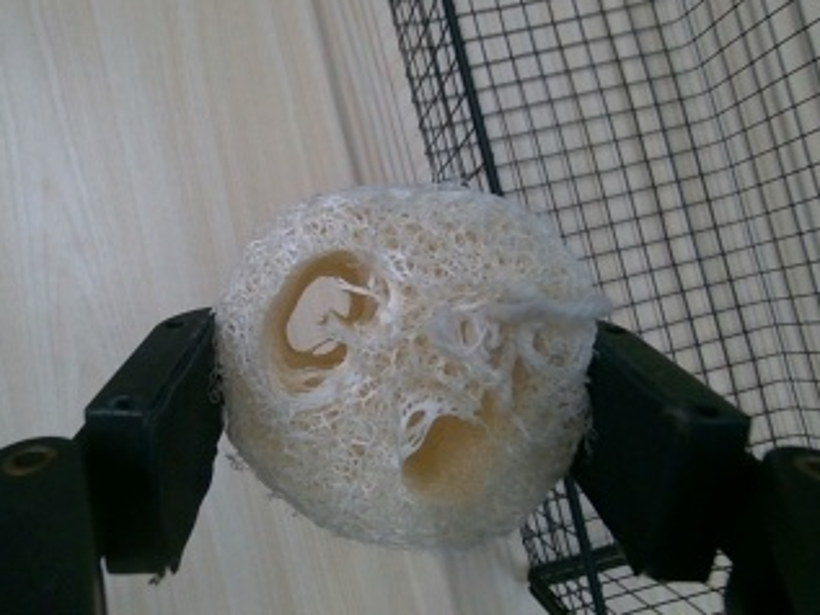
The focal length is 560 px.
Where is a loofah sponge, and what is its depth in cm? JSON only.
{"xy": [410, 308], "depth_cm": 8.1}
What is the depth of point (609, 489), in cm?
8.1
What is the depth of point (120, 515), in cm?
7.0
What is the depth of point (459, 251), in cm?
8.2
